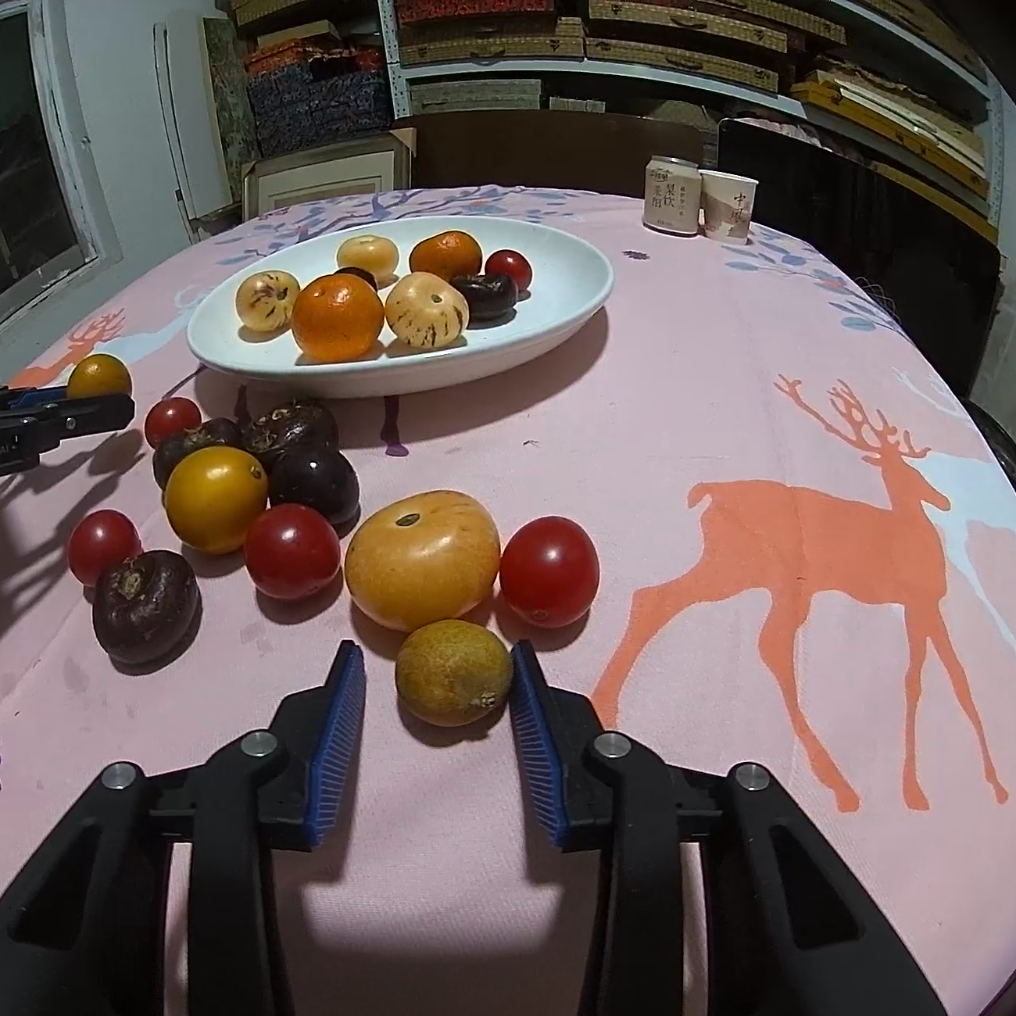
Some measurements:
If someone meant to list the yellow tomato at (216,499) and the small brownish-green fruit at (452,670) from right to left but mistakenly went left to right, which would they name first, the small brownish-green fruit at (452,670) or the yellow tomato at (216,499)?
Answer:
the yellow tomato
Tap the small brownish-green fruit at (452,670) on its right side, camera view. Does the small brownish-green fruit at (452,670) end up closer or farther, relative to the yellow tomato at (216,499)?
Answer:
closer
